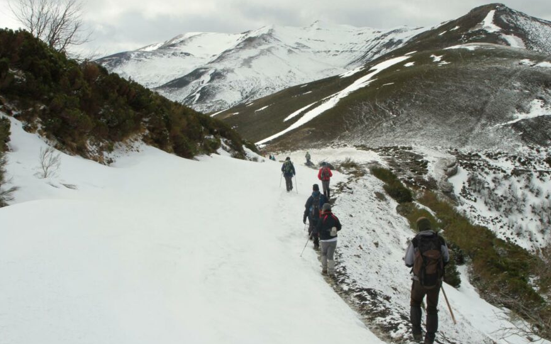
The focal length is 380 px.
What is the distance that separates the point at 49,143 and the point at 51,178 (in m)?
3.17

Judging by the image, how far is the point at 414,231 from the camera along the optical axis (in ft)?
54.2

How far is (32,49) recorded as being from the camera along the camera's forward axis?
46.8 feet

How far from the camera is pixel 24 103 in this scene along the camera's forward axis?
43.1 ft

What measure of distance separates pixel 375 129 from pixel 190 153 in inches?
1126

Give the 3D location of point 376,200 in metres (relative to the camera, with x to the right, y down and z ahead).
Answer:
(4.60, 1.31, 17.23)

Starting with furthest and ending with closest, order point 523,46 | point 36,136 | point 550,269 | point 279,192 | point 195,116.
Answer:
point 523,46, point 195,116, point 279,192, point 36,136, point 550,269

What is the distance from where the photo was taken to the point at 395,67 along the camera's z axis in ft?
220

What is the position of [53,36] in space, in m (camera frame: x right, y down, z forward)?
(-13.11, -7.99, 22.93)

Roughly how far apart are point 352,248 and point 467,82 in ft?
155

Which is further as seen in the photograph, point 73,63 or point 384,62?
point 384,62

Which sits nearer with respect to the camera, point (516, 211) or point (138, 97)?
point (138, 97)

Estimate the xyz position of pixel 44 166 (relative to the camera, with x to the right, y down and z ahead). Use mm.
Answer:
(-6020, -132, 10157)

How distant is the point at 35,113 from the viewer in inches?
517

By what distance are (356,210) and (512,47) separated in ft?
221

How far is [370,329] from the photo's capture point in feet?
22.4

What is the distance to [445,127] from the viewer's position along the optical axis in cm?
4118

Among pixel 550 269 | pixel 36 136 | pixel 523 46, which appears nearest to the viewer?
pixel 550 269

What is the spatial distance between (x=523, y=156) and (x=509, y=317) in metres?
26.2

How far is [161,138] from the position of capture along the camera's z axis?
19.0 meters

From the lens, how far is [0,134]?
1041 cm

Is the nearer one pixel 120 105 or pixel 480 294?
pixel 480 294

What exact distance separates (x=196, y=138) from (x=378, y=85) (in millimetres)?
40003
